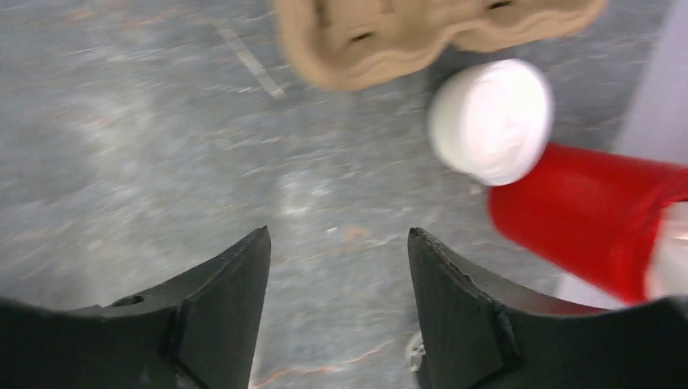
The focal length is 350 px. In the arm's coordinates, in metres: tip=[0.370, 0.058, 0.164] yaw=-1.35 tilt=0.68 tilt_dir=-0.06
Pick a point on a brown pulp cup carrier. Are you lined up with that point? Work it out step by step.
Brown pulp cup carrier: at (357, 42)
Where the gripper would land if lowered straight down: (300, 173)
Gap right in the image ≈ 0.037 m
Gap up in the image ≈ 0.097 m
Image right, in the arm's axes = (cos(yaw), sin(yaw)) = (cos(-1.35), sin(-1.35)) = (0.219, -0.976)
Image up, in the arm's axes = (-sin(yaw), cos(yaw)) = (0.976, 0.219)
Move = gap right * image right + gap up * image up = 0.037 * (0.219, -0.976) + 0.097 * (0.976, 0.219) = (0.103, -0.015) m
Target = tip + move = (0.370, 0.058) + (0.103, -0.015) = (0.473, 0.043) m
Distance to move = sqrt(0.103^2 + (-0.015)^2) = 0.104 m
Lined up (within 0.02 m)? 0.104 >= 0.02, so no
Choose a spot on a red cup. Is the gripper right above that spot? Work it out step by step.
Red cup: at (579, 212)
Where the gripper would land if lowered straight down: (300, 173)
Gap right in the image ≈ 0.190 m
Gap up in the image ≈ -0.020 m
Image right, in the arm's axes = (cos(yaw), sin(yaw)) = (cos(-1.35), sin(-1.35)) = (0.219, -0.976)
Image up, in the arm's axes = (-sin(yaw), cos(yaw)) = (0.976, 0.219)
Move = gap right * image right + gap up * image up = 0.190 * (0.219, -0.976) + (-0.020) * (0.976, 0.219) = (0.022, -0.190) m
Target = tip + move = (0.370, 0.058) + (0.022, -0.190) = (0.392, -0.132) m
Distance to move = sqrt(0.022^2 + (-0.190)^2) = 0.191 m
Lined up (within 0.02 m)? 0.191 >= 0.02, so no
